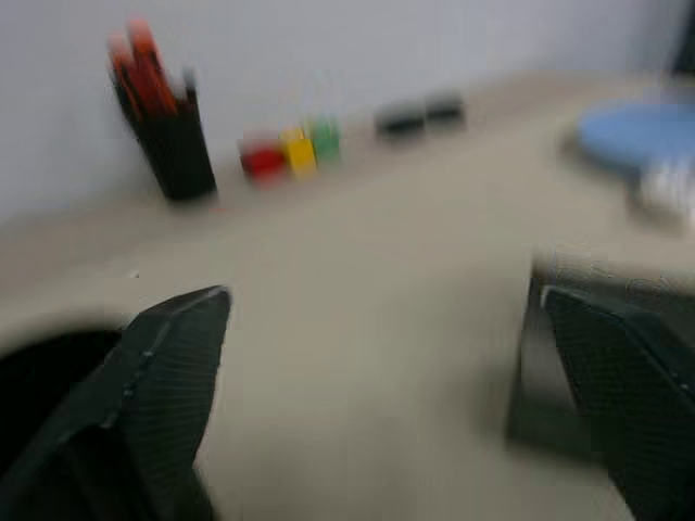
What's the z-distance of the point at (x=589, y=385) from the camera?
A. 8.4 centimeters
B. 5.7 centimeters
A
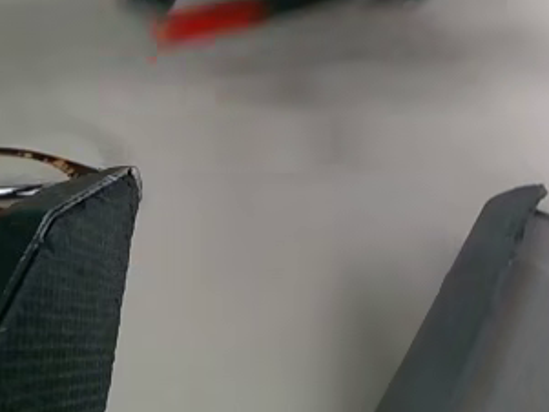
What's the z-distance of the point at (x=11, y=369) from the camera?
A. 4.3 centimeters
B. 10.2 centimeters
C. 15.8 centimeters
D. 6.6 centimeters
D
